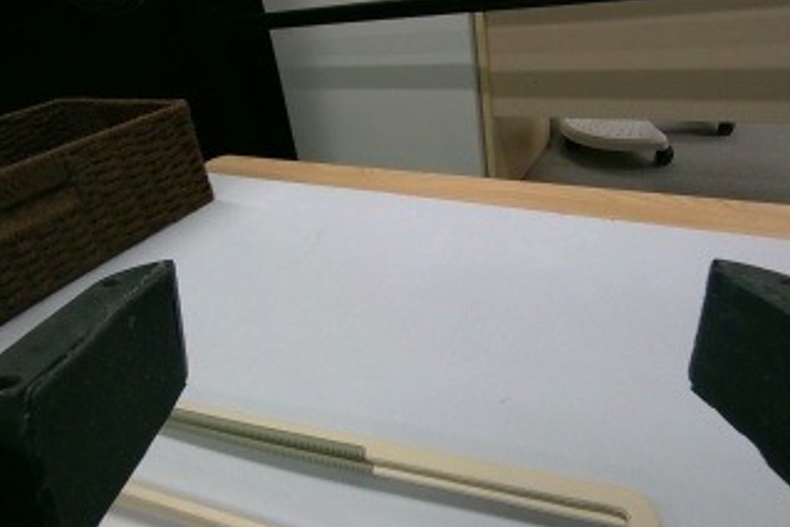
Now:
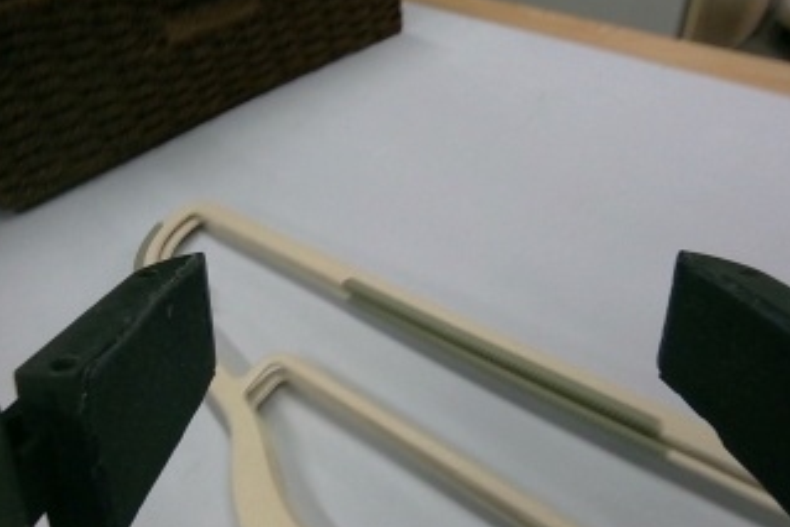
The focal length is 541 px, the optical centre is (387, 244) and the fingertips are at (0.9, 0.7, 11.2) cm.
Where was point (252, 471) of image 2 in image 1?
out of view
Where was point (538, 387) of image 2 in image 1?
[278, 446]
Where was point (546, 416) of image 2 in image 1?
[289, 467]
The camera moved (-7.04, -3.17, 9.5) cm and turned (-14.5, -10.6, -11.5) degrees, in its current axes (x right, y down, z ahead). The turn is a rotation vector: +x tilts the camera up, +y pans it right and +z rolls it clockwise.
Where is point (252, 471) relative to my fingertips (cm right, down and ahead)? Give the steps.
Same point in image 1: out of view, so can't triangulate
Estimated depth ≈ 21.2 cm
Right of the camera = (x - centre x) · depth / focal length = (252 - 387) · 21.2 / 541 = -5.3 cm
Down from the camera = (y - centre y) · depth / focal length = (471 - 244) · 21.2 / 541 = 8.9 cm
From the fingertips = (right, down, depth) - fingertips = (-5.3, 8.9, 21.2) - (0.9, 0.7, 11.2) = (-6.2, 8.2, 10.0) cm
Between the fingers? no
